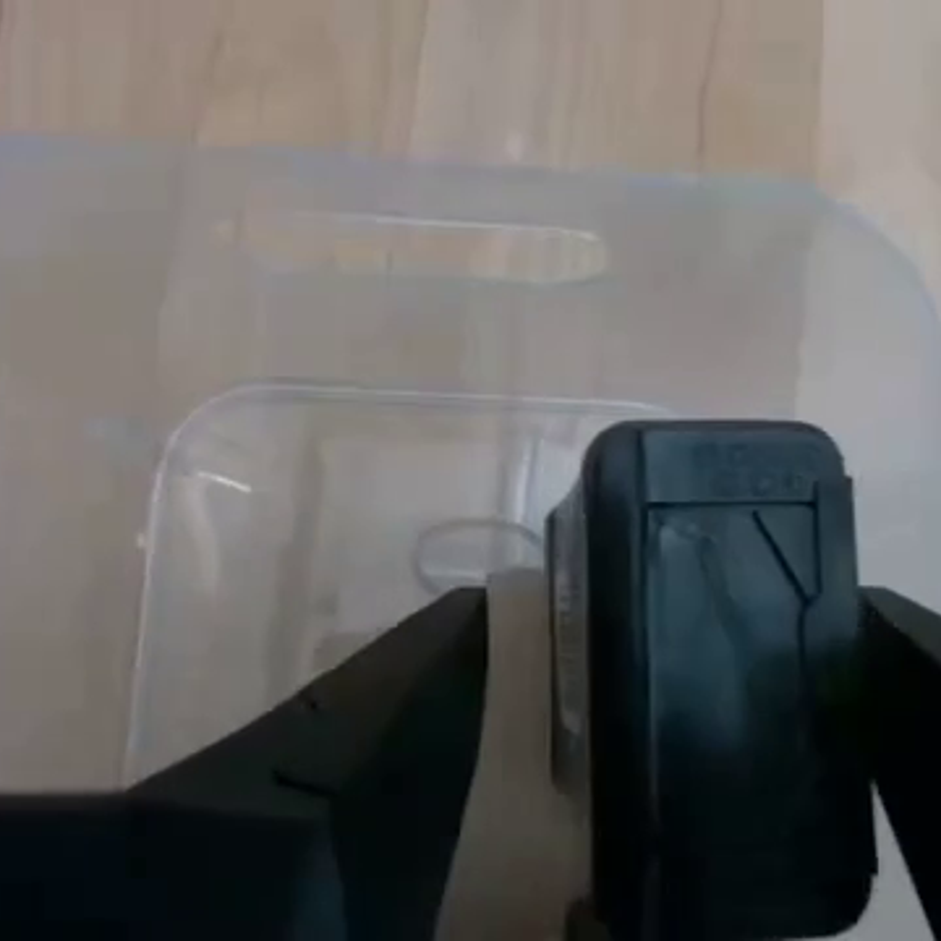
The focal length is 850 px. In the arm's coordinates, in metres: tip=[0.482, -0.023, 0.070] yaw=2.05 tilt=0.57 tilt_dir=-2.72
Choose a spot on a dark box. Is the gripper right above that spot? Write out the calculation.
Dark box: pixel (714, 683)
Going straight down, the gripper lands at: (671, 617)
Gap right in the picture ≈ 0.003 m
Gap up in the picture ≈ -0.008 m
Picture right, in the arm's axes = (cos(yaw), sin(yaw)) = (cos(2.05), sin(2.05)) = (-0.461, 0.887)
Picture up, in the arm's axes = (-sin(yaw), cos(yaw)) = (-0.887, -0.461)
Move = gap right * picture right + gap up * picture up = 0.003 * (-0.461, 0.887) + (-0.008) * (-0.887, -0.461) = (0.006, 0.006) m
New position = tip + move = (0.482, -0.023) + (0.006, 0.006) = (0.488, -0.017) m
Distance to move = sqrt(0.006^2 + 0.006^2) = 0.008 m
Lined up (within 0.02 m)? 0.008 < 0.02, so yes
